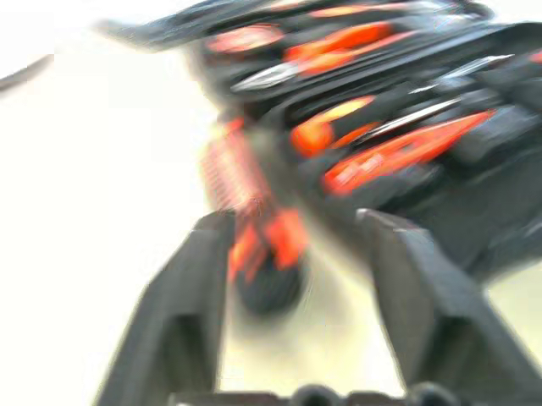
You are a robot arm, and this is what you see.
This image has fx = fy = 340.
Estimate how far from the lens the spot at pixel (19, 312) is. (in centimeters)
about 14.1 centimeters
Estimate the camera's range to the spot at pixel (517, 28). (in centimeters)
about 22.5 centimeters
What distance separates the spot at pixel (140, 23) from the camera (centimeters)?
about 33.8 centimeters
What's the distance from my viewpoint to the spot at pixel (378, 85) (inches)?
about 7.8 inches
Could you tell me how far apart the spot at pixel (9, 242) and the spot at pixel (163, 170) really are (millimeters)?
about 86 millimeters
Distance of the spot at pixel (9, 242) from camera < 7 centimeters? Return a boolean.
false
